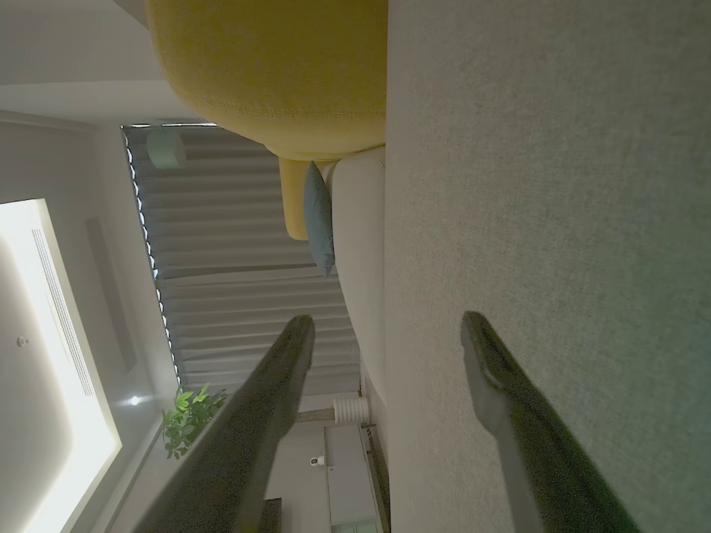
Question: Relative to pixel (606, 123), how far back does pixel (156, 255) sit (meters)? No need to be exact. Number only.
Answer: 3.7

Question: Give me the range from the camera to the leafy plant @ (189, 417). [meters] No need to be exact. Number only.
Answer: 3.4

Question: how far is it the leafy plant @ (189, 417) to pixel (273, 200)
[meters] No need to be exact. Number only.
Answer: 2.2

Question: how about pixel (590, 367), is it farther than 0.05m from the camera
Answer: yes

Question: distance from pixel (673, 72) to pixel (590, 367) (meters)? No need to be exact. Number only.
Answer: 0.1

